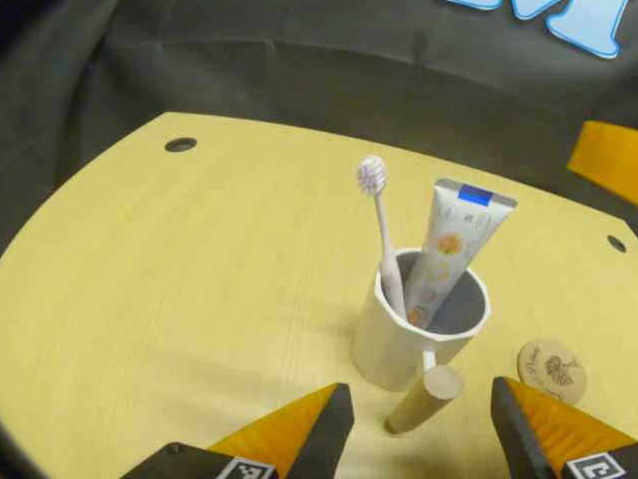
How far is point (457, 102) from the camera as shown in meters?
0.532

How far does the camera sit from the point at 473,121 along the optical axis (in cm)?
55.1

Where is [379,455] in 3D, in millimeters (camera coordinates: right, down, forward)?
(31, 189, 195)

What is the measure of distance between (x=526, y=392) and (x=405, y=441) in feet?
0.491

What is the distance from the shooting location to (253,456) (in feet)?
0.273

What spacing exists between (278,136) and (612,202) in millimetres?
814

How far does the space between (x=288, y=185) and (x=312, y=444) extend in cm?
41.2

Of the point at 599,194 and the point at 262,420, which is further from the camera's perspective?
the point at 599,194

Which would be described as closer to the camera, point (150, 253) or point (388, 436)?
point (388, 436)

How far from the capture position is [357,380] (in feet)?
0.818

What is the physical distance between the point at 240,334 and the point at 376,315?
0.442 ft

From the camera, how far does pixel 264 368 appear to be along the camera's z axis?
0.821 ft

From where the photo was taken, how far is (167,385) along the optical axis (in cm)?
22.4

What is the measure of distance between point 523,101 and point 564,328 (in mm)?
496

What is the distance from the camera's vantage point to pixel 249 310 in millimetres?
295

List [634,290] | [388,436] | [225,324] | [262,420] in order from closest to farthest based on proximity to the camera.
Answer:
[262,420] → [388,436] → [225,324] → [634,290]

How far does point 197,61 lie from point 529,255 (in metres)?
0.793

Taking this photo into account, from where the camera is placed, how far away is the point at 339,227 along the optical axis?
0.403m

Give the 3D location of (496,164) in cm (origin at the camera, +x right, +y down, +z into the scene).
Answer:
(37.1, -19.3, 59.9)

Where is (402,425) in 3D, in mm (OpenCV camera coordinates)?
(49, 151, 190)

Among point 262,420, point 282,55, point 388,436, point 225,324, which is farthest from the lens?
point 282,55

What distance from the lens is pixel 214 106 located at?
0.651 m

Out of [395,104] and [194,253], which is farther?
[395,104]
